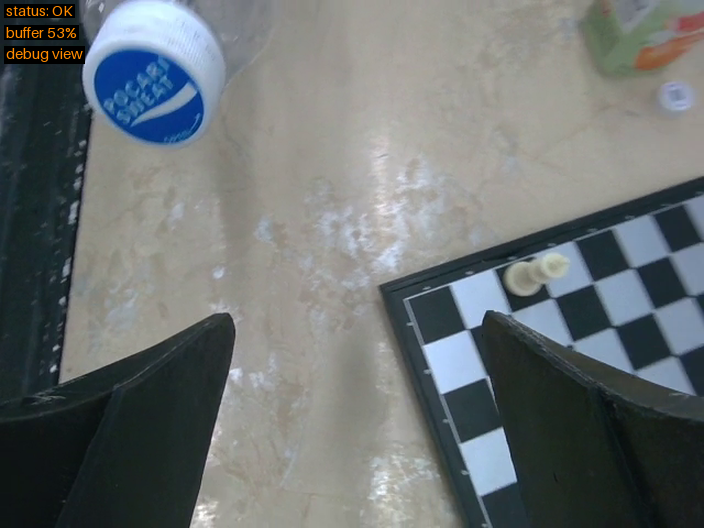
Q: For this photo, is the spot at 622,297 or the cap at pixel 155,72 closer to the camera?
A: Going with the cap at pixel 155,72.
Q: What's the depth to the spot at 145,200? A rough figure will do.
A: I'd say 337 mm.
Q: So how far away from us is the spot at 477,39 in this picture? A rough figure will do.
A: Roughly 395 mm from the viewpoint.
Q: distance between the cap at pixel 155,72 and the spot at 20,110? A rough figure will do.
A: Roughly 337 mm.
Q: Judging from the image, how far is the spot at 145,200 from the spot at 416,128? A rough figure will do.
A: Around 228 mm, point to point.
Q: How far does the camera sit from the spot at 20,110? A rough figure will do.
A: It's about 339 mm away.
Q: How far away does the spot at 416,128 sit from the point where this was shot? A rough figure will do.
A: About 369 mm.
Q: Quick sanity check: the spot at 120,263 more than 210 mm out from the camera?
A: Yes
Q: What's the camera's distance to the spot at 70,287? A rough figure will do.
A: Maybe 318 mm.
